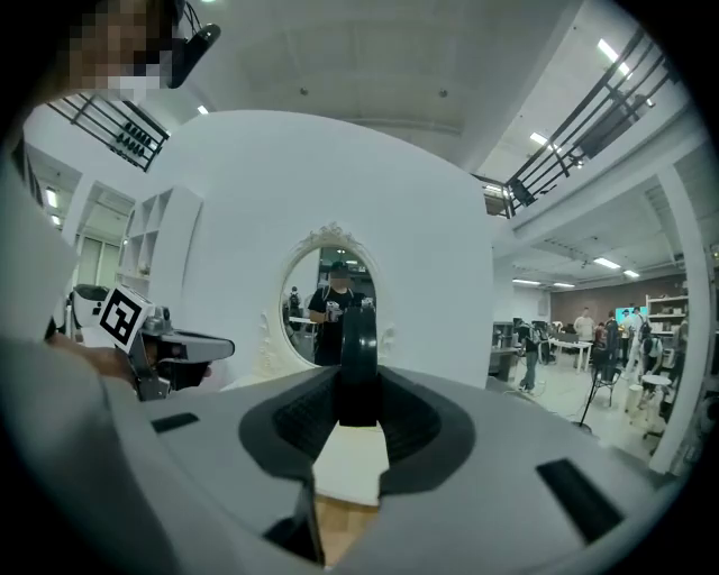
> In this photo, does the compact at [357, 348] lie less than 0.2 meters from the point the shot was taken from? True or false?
True
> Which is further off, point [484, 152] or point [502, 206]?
point [484, 152]
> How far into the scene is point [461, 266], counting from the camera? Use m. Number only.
0.74
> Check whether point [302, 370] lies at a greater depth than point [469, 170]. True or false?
False
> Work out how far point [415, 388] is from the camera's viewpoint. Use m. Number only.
0.07
